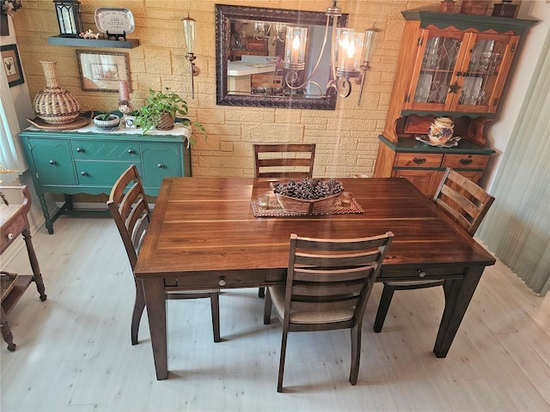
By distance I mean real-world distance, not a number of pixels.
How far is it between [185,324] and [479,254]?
5.40 feet

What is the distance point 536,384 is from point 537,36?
7.95 feet

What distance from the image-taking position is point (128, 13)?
2633mm

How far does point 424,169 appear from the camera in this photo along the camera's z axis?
3.07 m

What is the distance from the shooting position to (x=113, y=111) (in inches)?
118

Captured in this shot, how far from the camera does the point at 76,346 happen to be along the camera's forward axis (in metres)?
1.92

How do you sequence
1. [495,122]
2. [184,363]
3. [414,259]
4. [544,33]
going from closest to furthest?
[414,259] → [184,363] → [544,33] → [495,122]

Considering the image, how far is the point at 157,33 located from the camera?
2.78m

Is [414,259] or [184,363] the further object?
[184,363]

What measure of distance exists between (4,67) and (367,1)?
107 inches

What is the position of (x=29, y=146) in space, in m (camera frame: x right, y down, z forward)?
(-1.81, -0.44, 2.62)

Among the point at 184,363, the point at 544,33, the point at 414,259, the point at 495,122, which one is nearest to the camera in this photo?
the point at 414,259

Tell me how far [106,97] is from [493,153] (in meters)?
3.31

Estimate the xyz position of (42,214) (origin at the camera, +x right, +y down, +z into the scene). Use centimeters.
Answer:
(-197, 7, 301)

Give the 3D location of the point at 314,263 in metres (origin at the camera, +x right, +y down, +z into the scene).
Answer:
(0.16, 0.23, 1.39)

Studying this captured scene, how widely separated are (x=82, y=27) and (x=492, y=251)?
12.2ft

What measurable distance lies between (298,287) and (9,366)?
61.0 inches

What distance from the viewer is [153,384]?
1753mm

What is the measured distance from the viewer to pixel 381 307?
207 cm

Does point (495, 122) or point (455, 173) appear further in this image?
point (495, 122)

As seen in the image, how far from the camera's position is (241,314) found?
2.21 m

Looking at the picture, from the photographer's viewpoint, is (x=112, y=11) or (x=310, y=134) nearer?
(x=112, y=11)

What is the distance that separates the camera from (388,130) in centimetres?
315
